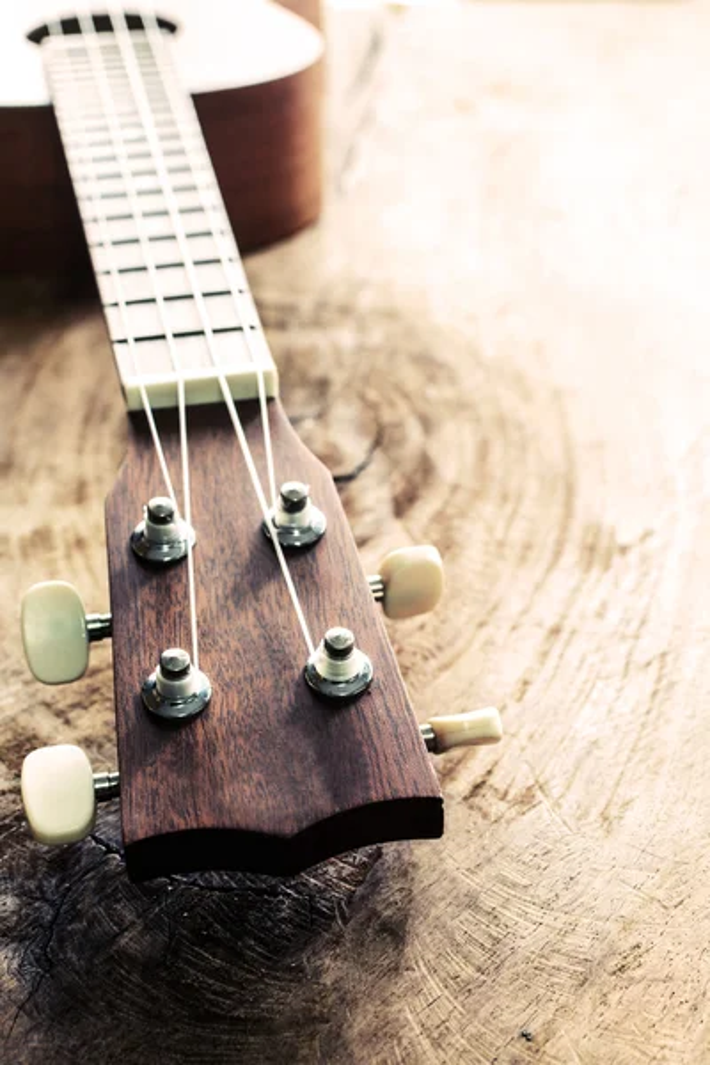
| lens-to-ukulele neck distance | 19.4 inches |
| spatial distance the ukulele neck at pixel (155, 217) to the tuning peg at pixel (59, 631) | 6.1 inches |
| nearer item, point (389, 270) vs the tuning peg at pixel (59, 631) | The tuning peg at pixel (59, 631) |
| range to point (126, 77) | 22.5 inches |
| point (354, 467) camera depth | 18.4 inches |
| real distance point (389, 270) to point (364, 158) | 2.8 inches |
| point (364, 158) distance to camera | 23.8 inches |
